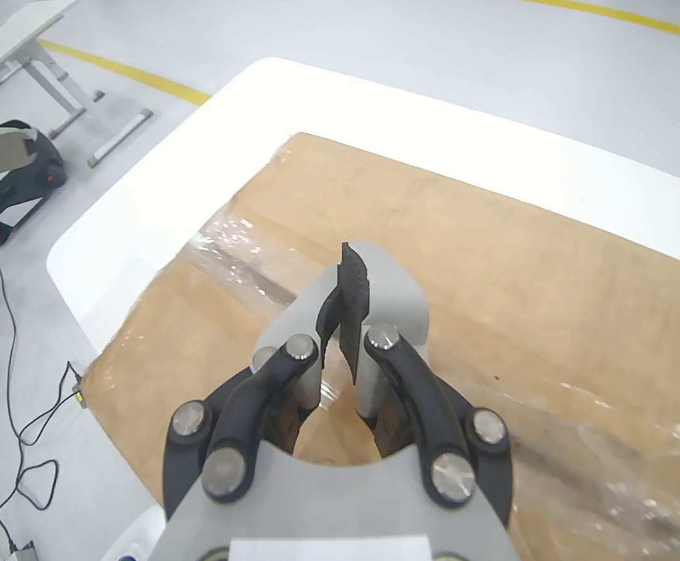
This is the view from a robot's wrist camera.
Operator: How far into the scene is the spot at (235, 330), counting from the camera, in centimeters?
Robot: 17.7 cm
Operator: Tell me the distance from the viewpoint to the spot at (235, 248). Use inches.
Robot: 7.8 in
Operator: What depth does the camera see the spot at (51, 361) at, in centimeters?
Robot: 116.8 cm
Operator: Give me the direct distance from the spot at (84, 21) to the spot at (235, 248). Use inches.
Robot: 183.8 in
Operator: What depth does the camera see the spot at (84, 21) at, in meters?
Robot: 2.869 m
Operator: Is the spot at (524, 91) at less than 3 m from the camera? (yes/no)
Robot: yes
